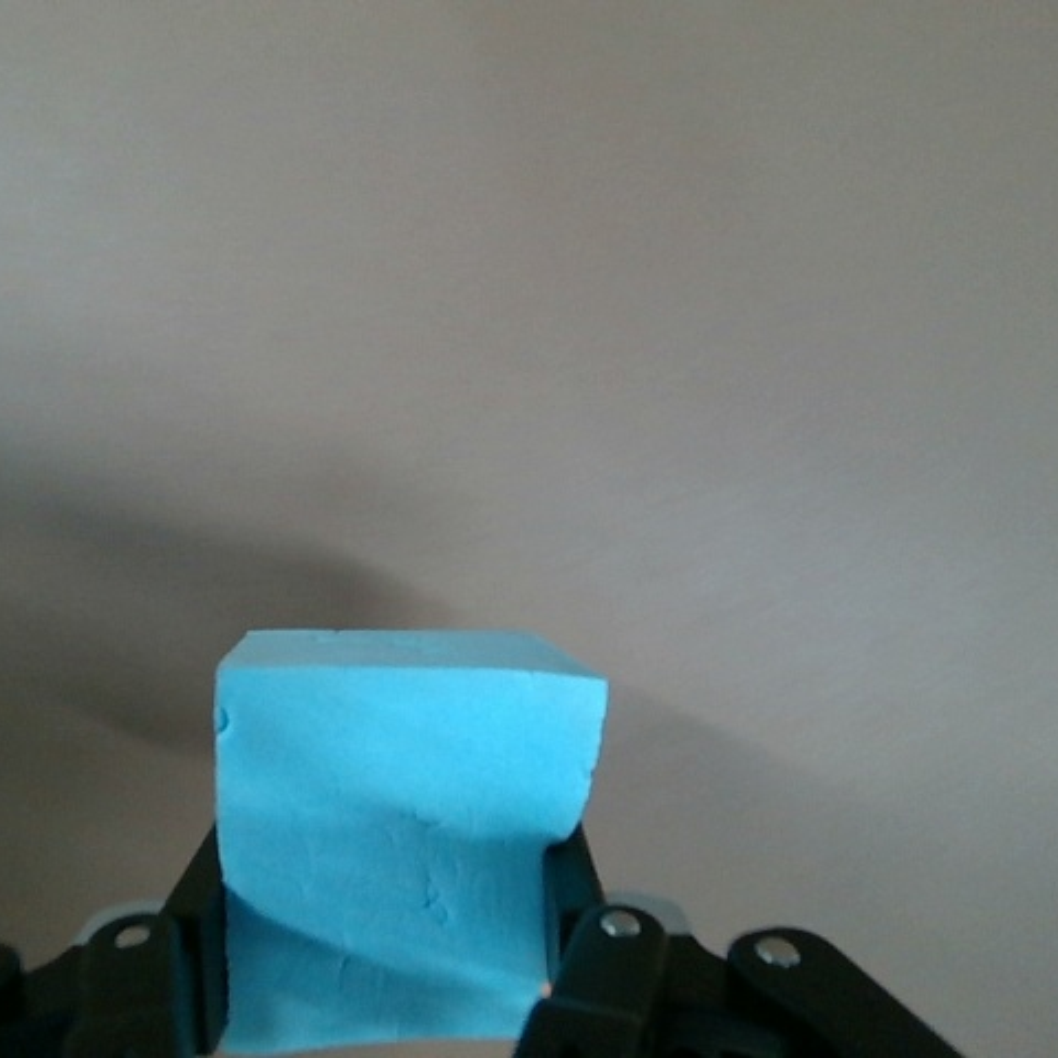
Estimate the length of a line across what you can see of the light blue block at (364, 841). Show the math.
Actual size ≈ 5.2 cm
Edges: (219, 841), (556, 841)
Size in the image = 556 − 219 = 337 px
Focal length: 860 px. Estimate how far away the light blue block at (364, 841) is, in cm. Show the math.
Distance = focal length × actual size ÷ size in the image = 860 × 5.2 ÷ 337 = 13.3 cm
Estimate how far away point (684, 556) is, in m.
0.264
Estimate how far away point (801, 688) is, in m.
0.264
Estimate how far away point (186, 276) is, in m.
0.264
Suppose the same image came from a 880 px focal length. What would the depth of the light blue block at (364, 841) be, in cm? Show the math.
Distance = focal length × actual size ÷ size in the image = 880 × 5.2 ÷ 337 = 13.6 cm
